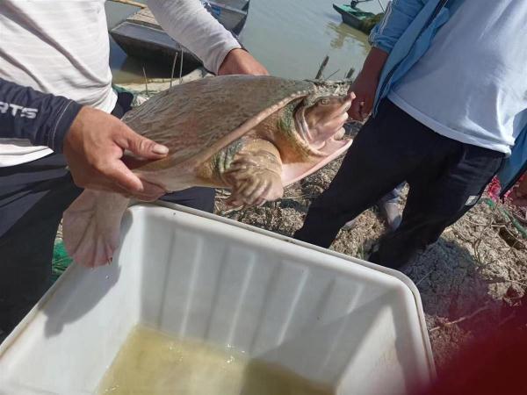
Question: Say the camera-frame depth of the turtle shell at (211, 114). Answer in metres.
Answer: Roughly 1.30 m

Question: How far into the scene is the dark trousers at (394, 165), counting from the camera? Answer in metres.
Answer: Roughly 1.95 m

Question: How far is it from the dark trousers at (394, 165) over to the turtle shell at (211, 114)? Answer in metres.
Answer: Roughly 0.81 m

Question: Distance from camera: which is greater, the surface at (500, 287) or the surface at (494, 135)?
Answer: The surface at (500, 287)

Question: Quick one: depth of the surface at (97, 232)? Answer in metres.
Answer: Roughly 1.47 m

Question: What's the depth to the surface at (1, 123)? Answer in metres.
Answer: Roughly 1.28 m

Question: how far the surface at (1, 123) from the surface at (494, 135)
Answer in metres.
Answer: Roughly 1.26 m

